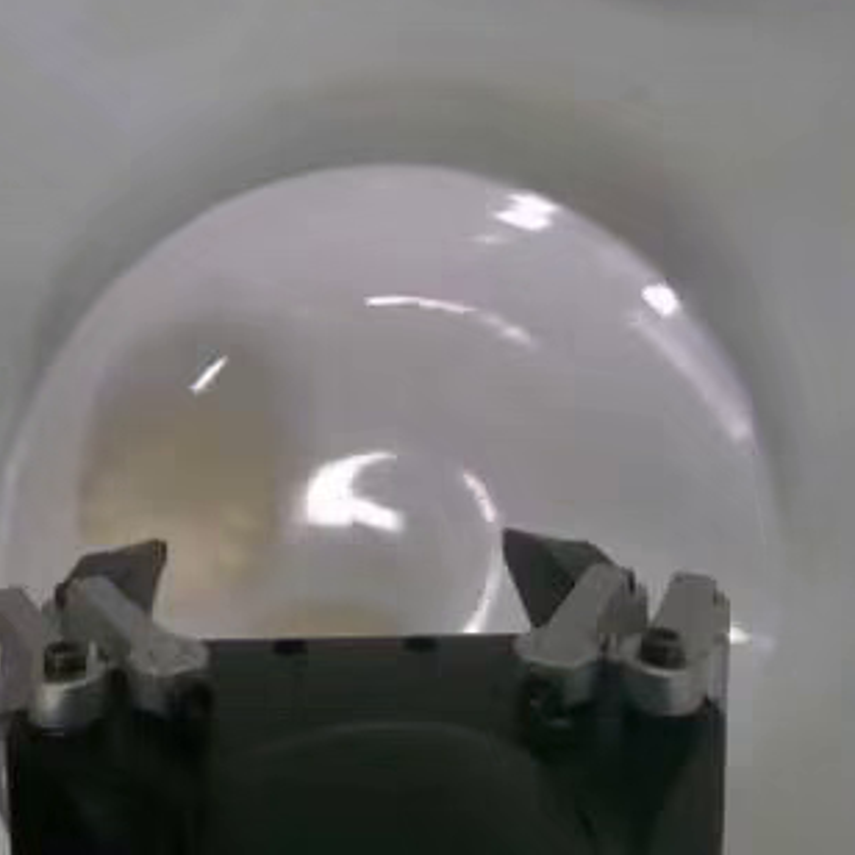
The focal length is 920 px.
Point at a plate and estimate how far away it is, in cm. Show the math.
Position in the image: (392, 392)
Edge pixels: (37, 395), (750, 413)
Apparent span = √((750 − 37)² + (413 − 395)²) = 713 px
True span ≈ 29.1 cm
Depth = focal length × true span / apparent span = 920 × 29.1 / 713 = 37.5 cm
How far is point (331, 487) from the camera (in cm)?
38.7
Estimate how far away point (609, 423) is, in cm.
38.9
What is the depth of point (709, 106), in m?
0.401
